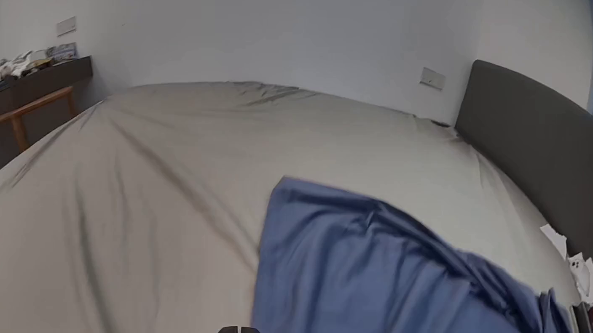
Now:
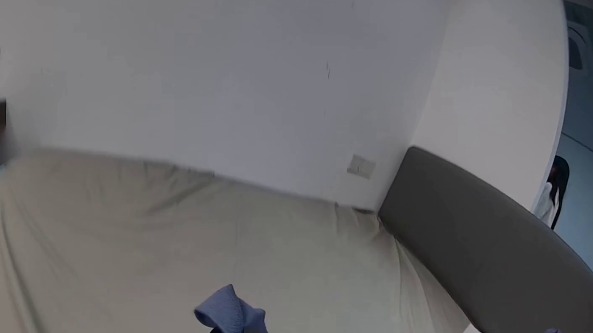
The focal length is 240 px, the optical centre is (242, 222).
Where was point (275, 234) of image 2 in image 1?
[362, 123]
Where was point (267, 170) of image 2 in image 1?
[346, 83]
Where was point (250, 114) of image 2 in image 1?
[322, 33]
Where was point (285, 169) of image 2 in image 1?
[363, 81]
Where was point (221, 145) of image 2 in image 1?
[301, 62]
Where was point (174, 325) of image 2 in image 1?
[290, 159]
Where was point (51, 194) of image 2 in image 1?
[157, 105]
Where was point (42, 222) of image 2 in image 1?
[155, 117]
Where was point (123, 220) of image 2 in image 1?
[229, 111]
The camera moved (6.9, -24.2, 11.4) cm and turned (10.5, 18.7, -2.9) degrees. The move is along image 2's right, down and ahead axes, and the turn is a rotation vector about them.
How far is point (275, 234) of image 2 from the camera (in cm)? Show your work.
In image 1: (362, 123)
Lens distortion: too large to triangulate
Depth ~ 84.3 cm
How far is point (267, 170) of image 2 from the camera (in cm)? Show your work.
In image 1: (346, 83)
Lens distortion: too large to triangulate
Depth ~ 118.5 cm
